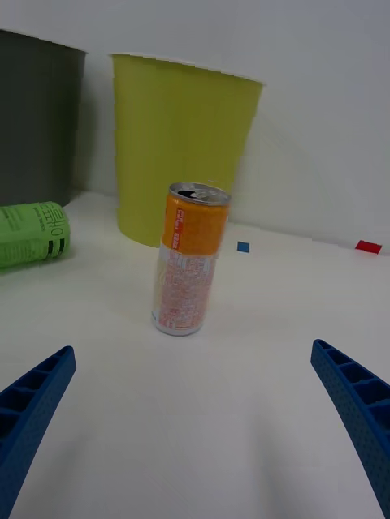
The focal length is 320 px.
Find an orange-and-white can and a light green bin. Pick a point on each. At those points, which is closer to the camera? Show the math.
Orange-and-white can: pixel (189, 259), depth ≈ 25.8 cm
Light green bin: pixel (174, 155), depth ≈ 38.3 cm
Compare the depths: 25.8 < 38.3
Closer: orange-and-white can
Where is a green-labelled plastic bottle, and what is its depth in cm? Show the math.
Pixel: (31, 233)
Edges: (31, 204), (36, 263)
Size in pixels = √((36 − 31)² + (263 − 204)²) = 59 px
Actual size ≈ 6.6 cm
Depth = focal length × actual size / size in pixels = 320 × 6.6 / 59 = 35.8 cm
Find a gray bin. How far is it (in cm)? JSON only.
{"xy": [36, 130], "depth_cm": 42.3}
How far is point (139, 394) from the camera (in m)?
0.237
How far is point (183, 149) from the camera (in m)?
0.379
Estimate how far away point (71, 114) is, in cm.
45.9
